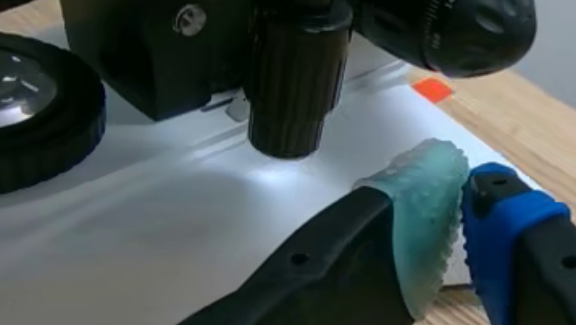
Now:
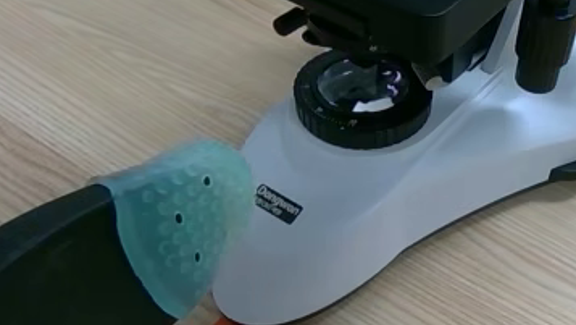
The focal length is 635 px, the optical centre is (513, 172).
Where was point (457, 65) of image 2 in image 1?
[169, 90]
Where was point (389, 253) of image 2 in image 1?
out of view
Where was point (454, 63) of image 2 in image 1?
[159, 83]
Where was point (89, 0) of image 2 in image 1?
out of view
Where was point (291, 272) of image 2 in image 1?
out of view
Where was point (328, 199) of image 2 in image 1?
out of view
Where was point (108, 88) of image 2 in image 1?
out of view
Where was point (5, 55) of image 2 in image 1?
out of view
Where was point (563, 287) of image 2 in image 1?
out of view
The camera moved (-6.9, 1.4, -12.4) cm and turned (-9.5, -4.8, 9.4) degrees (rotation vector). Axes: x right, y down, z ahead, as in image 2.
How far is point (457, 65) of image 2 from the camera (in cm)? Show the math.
Same point in image 1: (169, 90)
Lens distortion: small
Without the rotation = (169, 90) rotated by (9.5, 4.8, -9.4) degrees = (209, 39)
Disparity in x = 209 - 457 = -248 px
Pixels from centre = 209 - 513 = -304 px
Depth = (focal length * move right - pixels from centre * move ahead) / disparity = (635 * (-6.9) - (-304) * (-12.4)) / (-248) = (-4381.5 - 3769.6) / (-248) = -8151.1 / (-248) = 32.9 cm
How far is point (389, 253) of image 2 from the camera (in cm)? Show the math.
Same point in image 1: out of view, so can't triangulate
Depth by eye ≈ 30.7 cm
